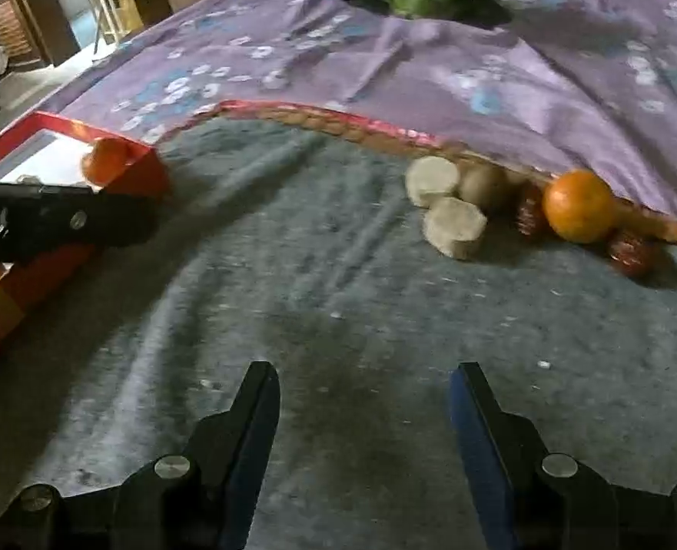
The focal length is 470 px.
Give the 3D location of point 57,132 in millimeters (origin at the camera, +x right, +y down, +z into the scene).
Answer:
(-275, -135, 388)

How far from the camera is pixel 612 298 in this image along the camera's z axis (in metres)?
0.181

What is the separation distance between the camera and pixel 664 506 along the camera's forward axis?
0.063m

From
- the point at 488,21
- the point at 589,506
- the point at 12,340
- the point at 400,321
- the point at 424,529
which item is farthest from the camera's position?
the point at 488,21

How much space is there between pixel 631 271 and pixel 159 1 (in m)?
2.386

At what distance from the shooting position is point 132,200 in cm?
15.7

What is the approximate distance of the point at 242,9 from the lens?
0.525 meters

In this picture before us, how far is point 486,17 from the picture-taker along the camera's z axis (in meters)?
0.376

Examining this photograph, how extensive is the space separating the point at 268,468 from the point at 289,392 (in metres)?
0.033

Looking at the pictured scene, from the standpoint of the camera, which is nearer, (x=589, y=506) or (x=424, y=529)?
(x=589, y=506)

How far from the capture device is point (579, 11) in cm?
38.5

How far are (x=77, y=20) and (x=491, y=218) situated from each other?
14.438 ft

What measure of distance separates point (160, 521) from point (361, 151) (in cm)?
23.4

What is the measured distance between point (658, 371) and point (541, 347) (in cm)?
5.1

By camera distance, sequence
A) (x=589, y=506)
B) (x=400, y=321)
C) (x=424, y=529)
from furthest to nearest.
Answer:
1. (x=400, y=321)
2. (x=424, y=529)
3. (x=589, y=506)

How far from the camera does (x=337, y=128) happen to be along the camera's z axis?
11.08 inches

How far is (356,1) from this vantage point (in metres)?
0.462

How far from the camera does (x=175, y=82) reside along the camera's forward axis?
410 mm

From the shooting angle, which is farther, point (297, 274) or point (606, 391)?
point (297, 274)

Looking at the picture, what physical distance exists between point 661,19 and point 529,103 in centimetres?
28.8

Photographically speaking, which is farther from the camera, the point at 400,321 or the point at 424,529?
the point at 400,321

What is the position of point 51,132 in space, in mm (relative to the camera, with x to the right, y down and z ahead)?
(-288, -138, 395)

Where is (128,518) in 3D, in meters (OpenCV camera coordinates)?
(-0.034, 0.039, 0.064)
